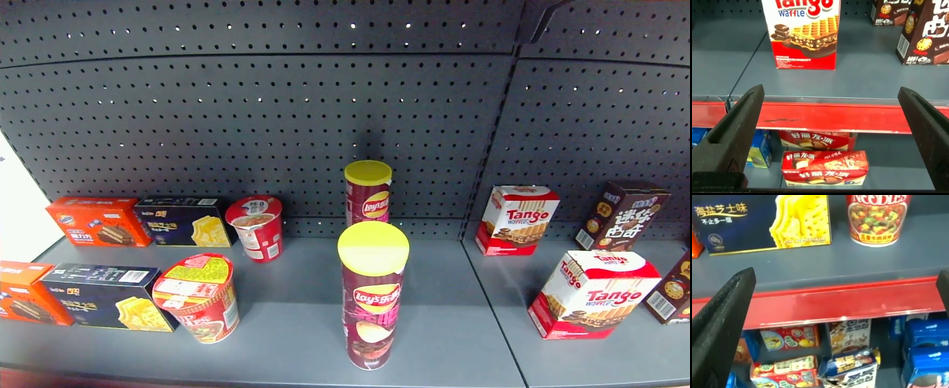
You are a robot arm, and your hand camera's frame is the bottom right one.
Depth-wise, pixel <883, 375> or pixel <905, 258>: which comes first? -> Pixel <905, 258>.
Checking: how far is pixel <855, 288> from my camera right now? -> 0.253 meters.
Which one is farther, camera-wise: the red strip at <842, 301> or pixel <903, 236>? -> Pixel <903, 236>.
